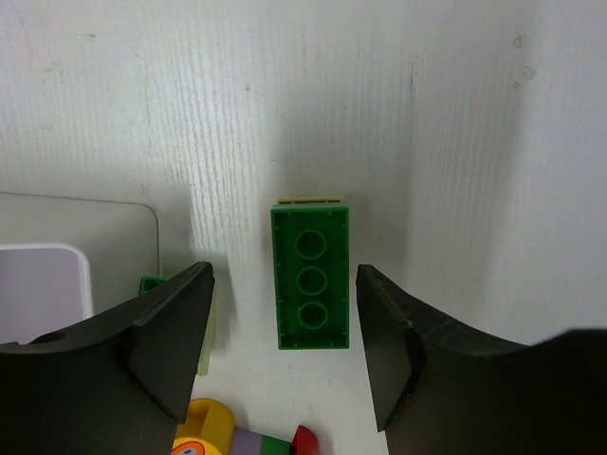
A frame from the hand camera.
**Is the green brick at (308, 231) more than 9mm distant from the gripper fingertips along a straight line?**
Yes

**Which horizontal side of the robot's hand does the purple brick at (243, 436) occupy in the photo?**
left

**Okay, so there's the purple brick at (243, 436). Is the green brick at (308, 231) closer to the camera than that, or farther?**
closer

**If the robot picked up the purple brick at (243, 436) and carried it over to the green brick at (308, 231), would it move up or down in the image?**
up

